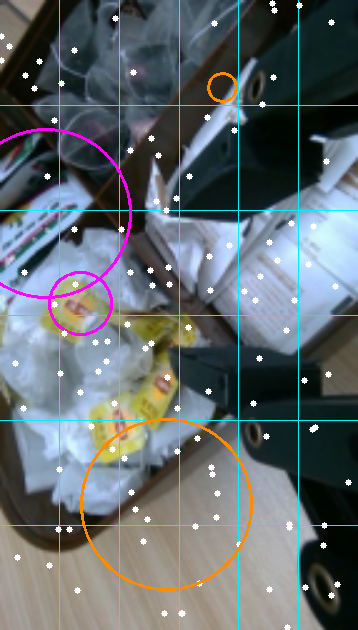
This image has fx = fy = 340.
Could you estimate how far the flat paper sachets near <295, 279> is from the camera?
~6.0 inches.

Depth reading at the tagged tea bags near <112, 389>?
~6.1 inches.

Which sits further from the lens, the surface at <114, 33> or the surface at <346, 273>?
The surface at <114, 33>.

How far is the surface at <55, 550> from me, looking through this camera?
~5.5 inches.

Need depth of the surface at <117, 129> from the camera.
~7.5 inches.

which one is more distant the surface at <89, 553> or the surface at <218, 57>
The surface at <89, 553>.

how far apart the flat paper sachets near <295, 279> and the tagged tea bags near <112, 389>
~3.8 inches.

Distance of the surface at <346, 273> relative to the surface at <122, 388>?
~4.3 inches.

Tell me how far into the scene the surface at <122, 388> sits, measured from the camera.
~6.1 inches.

